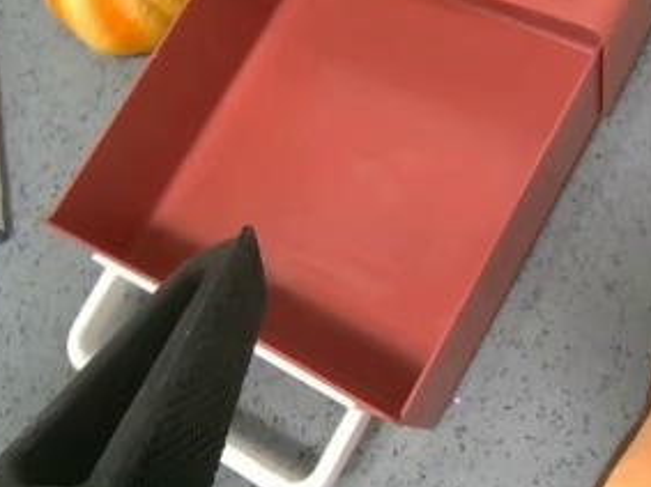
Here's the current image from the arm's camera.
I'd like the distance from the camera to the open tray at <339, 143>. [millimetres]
Estimated at 403 mm.

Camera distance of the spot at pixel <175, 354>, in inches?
Estimated at 4.0 in.

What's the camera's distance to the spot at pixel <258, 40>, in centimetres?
The depth is 43.5 cm.

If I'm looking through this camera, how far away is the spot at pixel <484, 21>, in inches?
It's roughly 15.4 in from the lens.

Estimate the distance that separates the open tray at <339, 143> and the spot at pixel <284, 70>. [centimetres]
About 5.8 cm apart.

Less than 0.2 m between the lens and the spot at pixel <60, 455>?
Yes.

